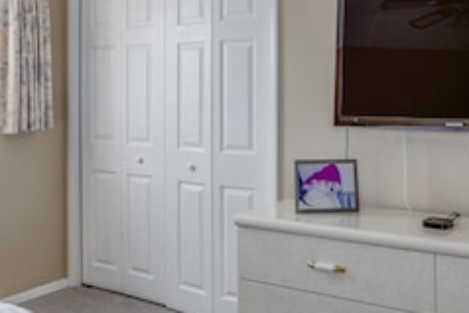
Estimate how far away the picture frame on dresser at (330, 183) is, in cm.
266.8
